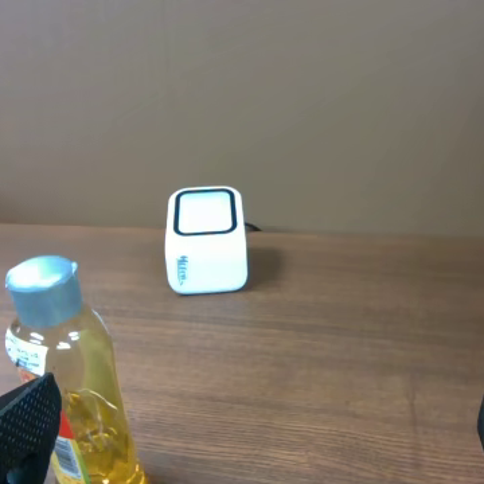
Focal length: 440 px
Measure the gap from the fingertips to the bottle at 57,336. Distance from the claw tips to the bottle at 57,336 is estimated at 5.9 inches.
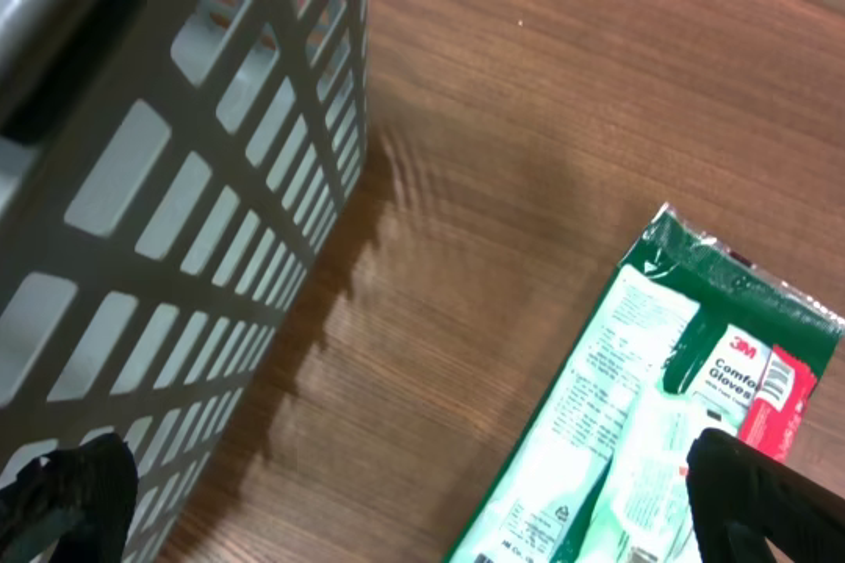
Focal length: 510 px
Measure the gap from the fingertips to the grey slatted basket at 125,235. Distance from the claw tips to the grey slatted basket is estimated at 3.5 inches.
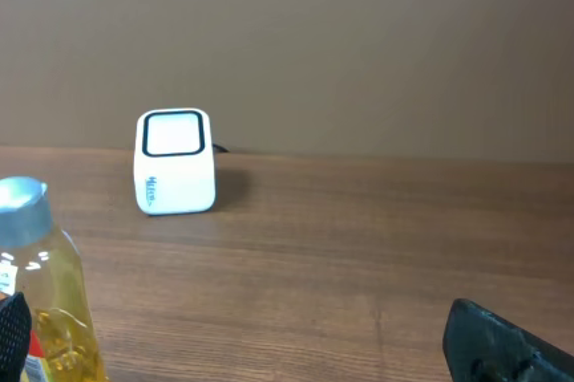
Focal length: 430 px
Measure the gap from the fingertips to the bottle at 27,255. Distance from the claw tips to the bottle at 27,255 is estimated at 5.9 inches.
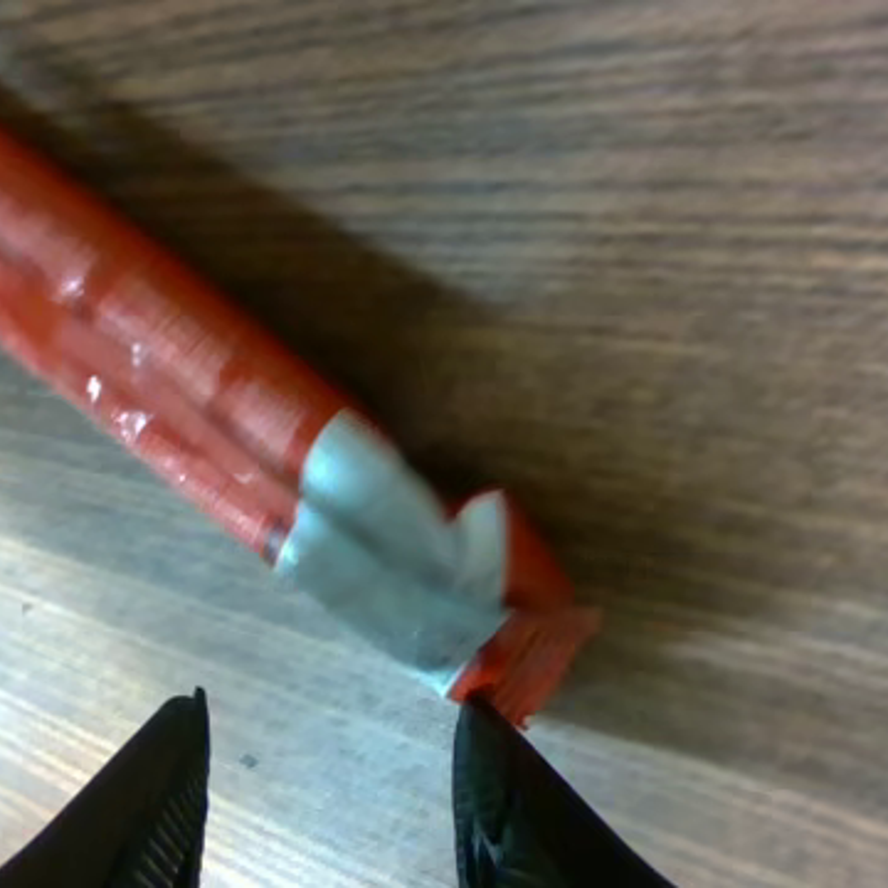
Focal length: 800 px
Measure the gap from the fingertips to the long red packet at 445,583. Distance from the claw tips to the long red packet is estimated at 1.0 inches.
